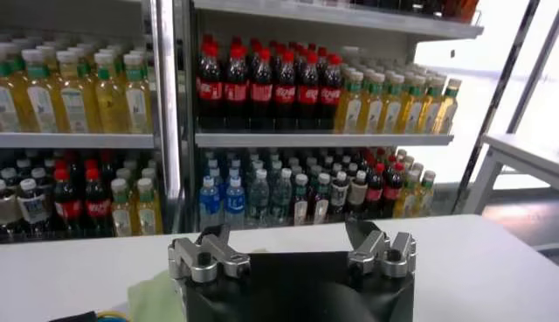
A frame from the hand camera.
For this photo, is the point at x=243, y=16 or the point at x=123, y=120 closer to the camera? The point at x=123, y=120
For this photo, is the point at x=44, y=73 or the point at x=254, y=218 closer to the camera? The point at x=44, y=73
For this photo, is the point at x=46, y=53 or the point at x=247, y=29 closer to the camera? The point at x=46, y=53
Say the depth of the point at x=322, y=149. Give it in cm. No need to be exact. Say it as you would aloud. One hundred seventeen centimetres
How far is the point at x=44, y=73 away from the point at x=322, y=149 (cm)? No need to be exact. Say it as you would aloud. Eighty-nine centimetres
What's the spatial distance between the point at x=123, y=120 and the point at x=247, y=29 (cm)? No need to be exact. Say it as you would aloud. Fifty-five centimetres
